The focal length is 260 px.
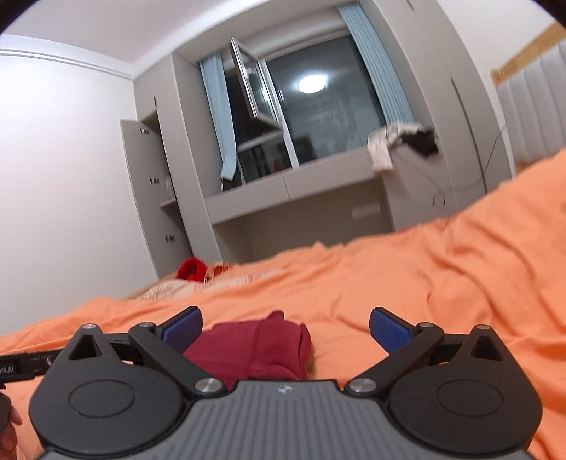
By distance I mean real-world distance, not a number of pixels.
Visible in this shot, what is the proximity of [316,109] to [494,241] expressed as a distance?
8.208 ft

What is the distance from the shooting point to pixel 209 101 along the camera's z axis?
2.291 metres

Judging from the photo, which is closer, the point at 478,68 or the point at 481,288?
the point at 481,288

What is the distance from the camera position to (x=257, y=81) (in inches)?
83.29

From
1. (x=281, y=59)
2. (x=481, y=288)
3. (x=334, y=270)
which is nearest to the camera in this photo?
(x=481, y=288)

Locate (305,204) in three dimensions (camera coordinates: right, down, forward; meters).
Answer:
(0.169, -0.387, 2.337)

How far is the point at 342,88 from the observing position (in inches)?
90.49

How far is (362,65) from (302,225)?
183.6 centimetres

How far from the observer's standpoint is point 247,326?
1.230 ft

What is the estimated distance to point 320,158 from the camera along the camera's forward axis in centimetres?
250.5

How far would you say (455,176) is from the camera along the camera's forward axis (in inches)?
57.55

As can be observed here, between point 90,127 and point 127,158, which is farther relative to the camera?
point 127,158

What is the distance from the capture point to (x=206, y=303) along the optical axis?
63.1 centimetres

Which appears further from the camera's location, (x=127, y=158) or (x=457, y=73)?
(x=127, y=158)

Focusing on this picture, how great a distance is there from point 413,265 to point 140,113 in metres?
2.699

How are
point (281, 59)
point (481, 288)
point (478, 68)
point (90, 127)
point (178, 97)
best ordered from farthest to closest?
point (281, 59)
point (178, 97)
point (90, 127)
point (478, 68)
point (481, 288)

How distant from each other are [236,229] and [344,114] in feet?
5.149

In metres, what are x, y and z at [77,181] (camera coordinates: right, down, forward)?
(-1.575, -0.496, 1.458)

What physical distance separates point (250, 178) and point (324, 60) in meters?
1.539

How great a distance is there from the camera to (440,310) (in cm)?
28.6

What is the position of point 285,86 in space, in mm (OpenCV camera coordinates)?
(-19, -1704, 2413)

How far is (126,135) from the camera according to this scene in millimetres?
1935

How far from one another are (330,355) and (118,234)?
6.752 ft
